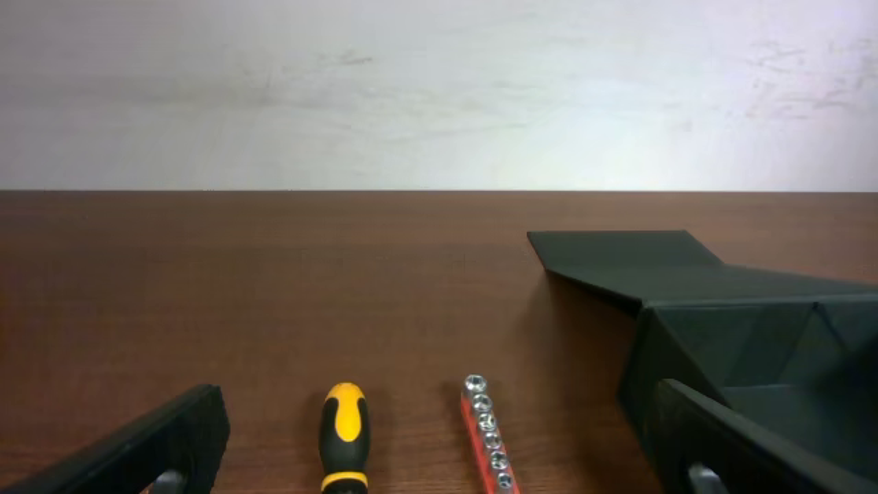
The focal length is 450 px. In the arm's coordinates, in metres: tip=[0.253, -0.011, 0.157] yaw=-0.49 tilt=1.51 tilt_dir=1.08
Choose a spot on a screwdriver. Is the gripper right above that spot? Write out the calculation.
Screwdriver: pixel (343, 445)
Where the gripper would land: below the image
Gap right in the image ~ -0.046 m
Gap up in the image ~ 0.091 m
Image right, in the arm's axes = (cos(yaw), sin(yaw)) = (cos(-0.49), sin(-0.49)) = (0.882, -0.471)
Image up, in the arm's axes = (-sin(yaw), cos(yaw)) = (0.471, 0.882)
Move = gap right * image right + gap up * image up = -0.046 * (0.882, -0.471) + 0.091 * (0.471, 0.882) = (0.002, 0.102) m
Target = tip + move = (0.253, -0.011) + (0.002, 0.102) = (0.255, 0.091) m
Length of the move = sqrt(0.002**2 + 0.102**2) = 0.102 m
Lined up (within 0.02 m)? 0.102 >= 0.02, so no
